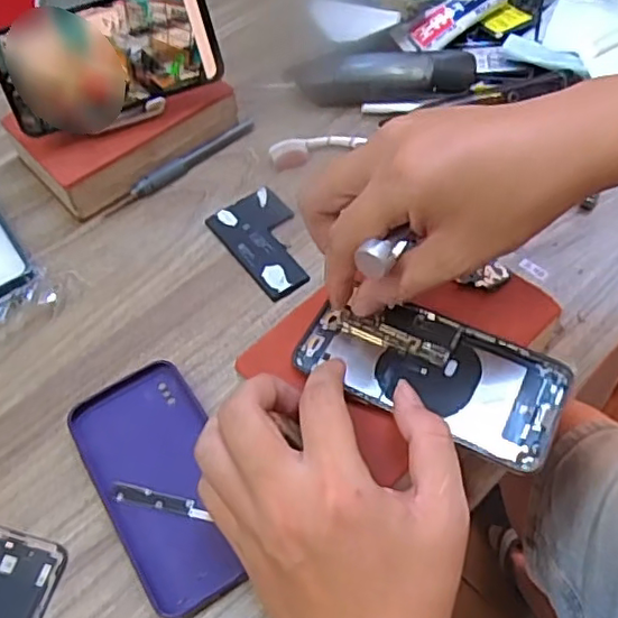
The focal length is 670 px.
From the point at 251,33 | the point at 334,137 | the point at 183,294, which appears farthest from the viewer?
the point at 251,33

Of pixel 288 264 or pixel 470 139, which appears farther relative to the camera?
pixel 288 264

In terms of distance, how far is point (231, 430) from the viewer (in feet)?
0.994

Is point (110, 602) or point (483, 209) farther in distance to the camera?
point (110, 602)

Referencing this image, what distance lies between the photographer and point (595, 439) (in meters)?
0.595

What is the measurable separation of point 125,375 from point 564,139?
291 millimetres

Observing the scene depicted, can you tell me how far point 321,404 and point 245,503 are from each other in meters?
0.056

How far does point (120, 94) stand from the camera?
0.495 m

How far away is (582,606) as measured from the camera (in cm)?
54.4

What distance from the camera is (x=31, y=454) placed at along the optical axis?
0.401 meters

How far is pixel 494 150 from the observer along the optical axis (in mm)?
299

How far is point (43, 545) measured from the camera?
0.367 meters

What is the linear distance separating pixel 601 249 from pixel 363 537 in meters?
0.287

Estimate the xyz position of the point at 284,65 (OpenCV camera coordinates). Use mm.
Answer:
(-23, -222, 605)

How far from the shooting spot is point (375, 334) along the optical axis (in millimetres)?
383

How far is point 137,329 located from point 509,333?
0.793 ft

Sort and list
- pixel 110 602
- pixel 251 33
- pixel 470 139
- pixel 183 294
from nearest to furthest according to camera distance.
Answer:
1. pixel 470 139
2. pixel 110 602
3. pixel 183 294
4. pixel 251 33

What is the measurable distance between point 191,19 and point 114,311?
0.726 feet

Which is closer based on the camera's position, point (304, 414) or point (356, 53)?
point (304, 414)

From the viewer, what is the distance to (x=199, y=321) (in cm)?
45.1

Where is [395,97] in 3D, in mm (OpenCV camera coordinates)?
(71, -175, 548)

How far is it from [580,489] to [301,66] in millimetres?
440

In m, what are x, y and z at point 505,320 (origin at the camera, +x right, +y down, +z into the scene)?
(0.113, 0.006, 0.386)
